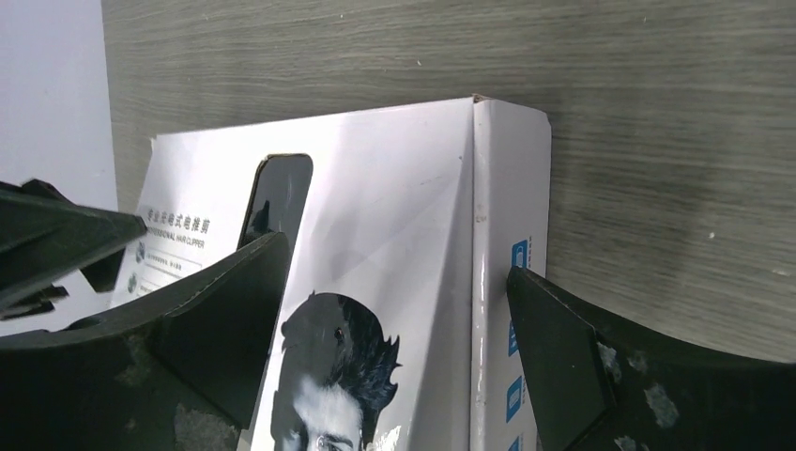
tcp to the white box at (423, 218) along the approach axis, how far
0.6 cm
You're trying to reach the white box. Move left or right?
Right
